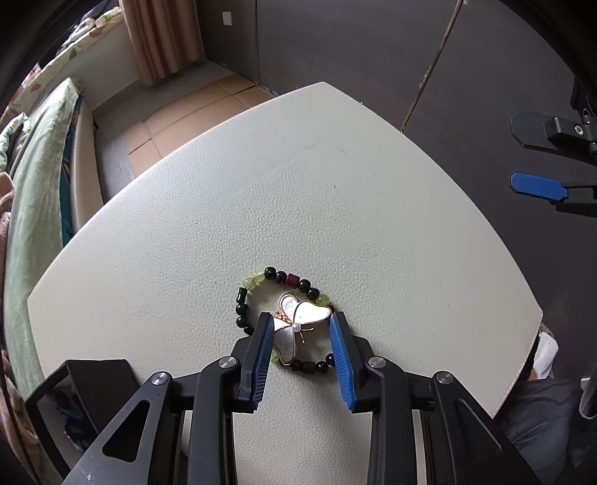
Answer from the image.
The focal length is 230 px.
the surface at [465, 353] depth estimate: 13cm
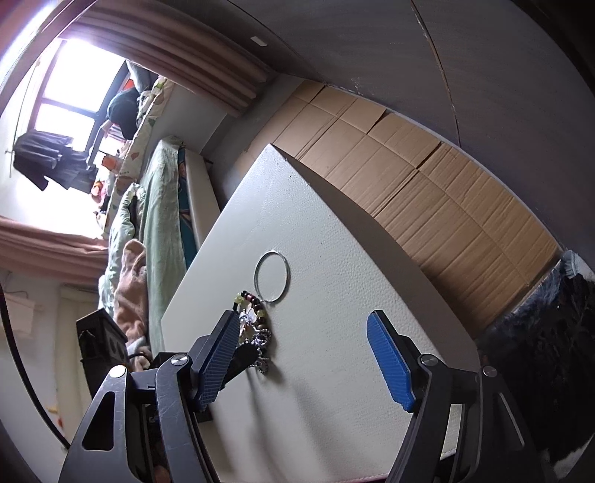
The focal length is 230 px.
the surface at [330, 275] depth estimate: 18cm
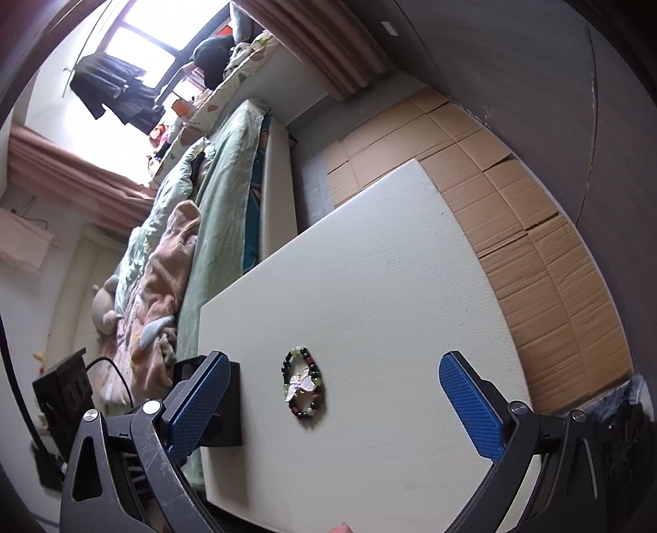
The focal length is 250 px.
the surface at [187, 406] depth estimate: 7cm
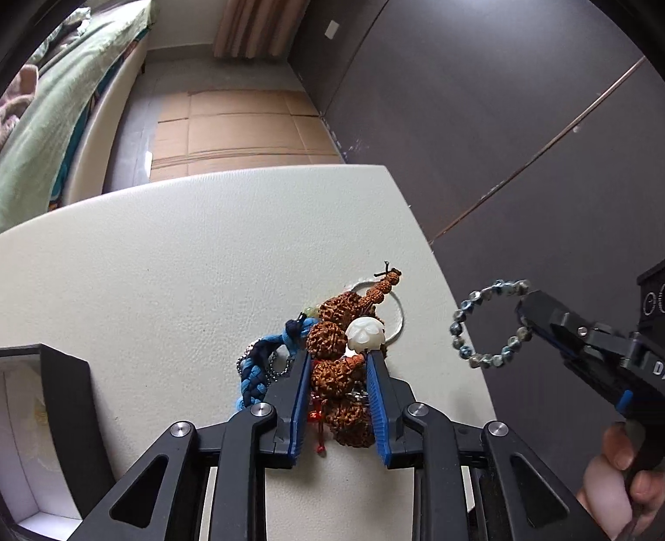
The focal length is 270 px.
the surface at [532, 222] depth estimate: 42cm
